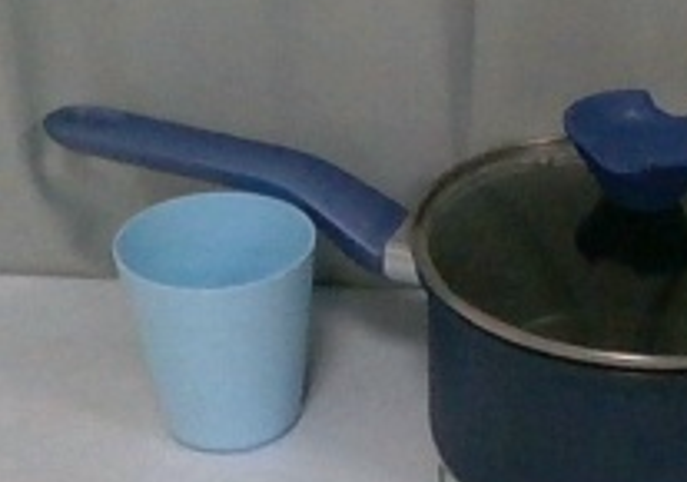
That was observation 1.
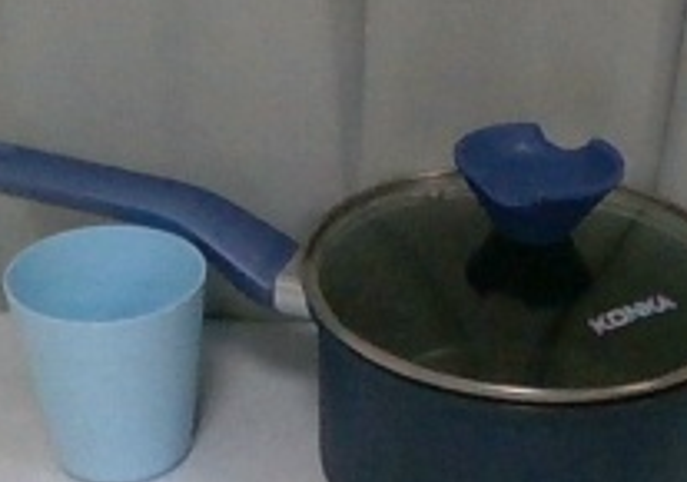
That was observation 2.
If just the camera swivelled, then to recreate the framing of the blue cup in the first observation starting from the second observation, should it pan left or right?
left
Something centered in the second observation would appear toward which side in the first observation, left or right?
right
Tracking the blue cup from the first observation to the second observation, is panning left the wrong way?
no
